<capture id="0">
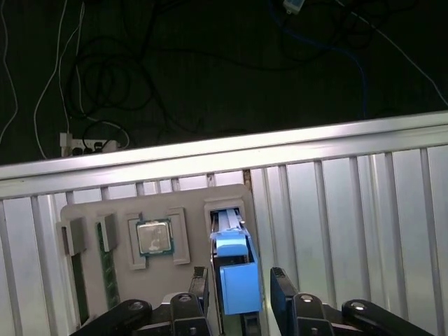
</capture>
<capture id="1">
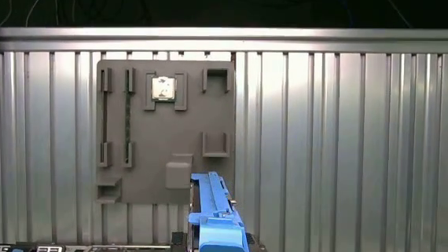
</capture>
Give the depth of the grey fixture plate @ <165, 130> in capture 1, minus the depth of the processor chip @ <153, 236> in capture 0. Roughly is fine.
0.18 m
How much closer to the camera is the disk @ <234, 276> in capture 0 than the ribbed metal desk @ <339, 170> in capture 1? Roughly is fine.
0.33 m
